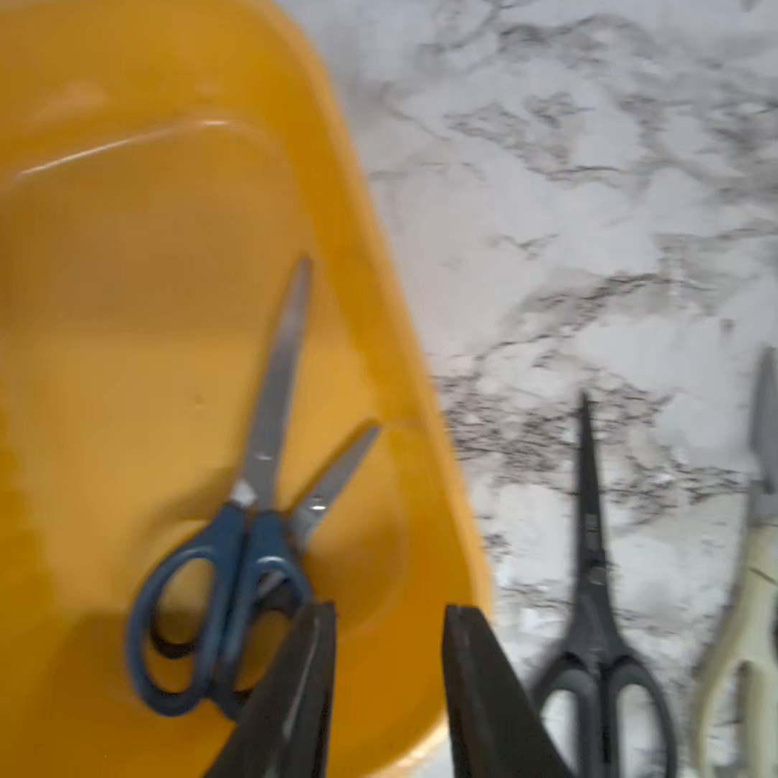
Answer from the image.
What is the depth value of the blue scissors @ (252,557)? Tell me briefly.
The camera sees the blue scissors @ (252,557) at a depth of 192 millimetres.

